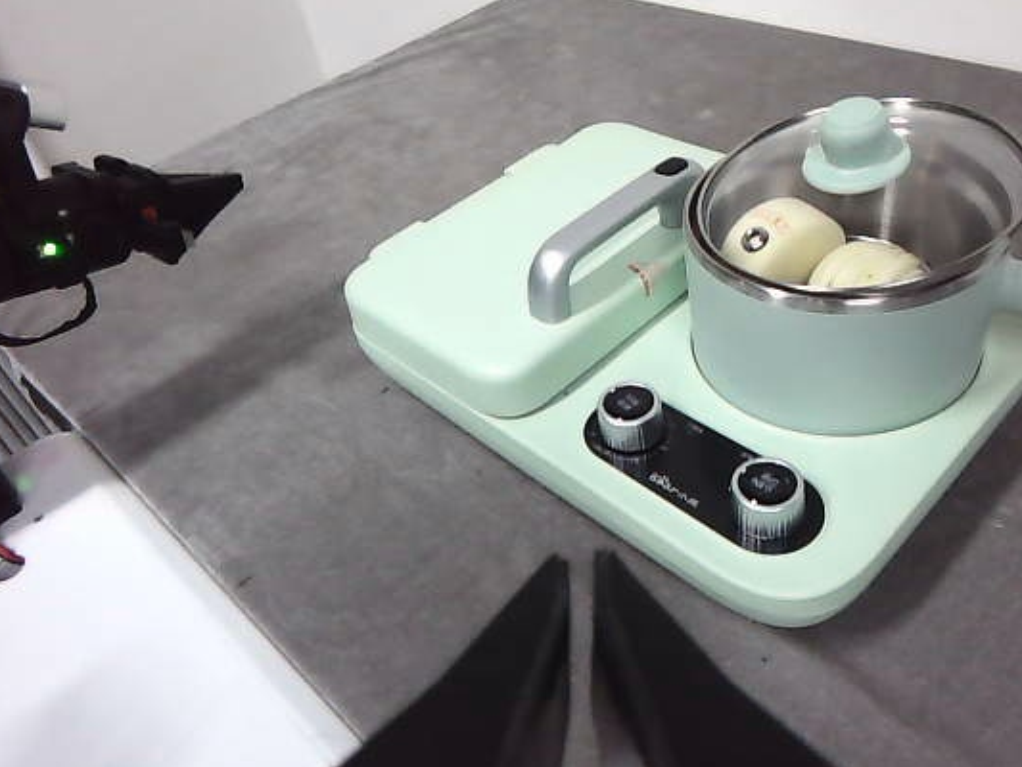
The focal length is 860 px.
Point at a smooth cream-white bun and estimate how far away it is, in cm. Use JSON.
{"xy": [777, 242], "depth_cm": 44.4}
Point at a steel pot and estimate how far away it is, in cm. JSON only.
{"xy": [815, 359], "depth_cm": 40.2}
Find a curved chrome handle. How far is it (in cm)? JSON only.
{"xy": [662, 186], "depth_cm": 49.4}
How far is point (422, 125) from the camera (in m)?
0.879
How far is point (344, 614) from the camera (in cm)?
45.9
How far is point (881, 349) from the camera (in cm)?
39.1
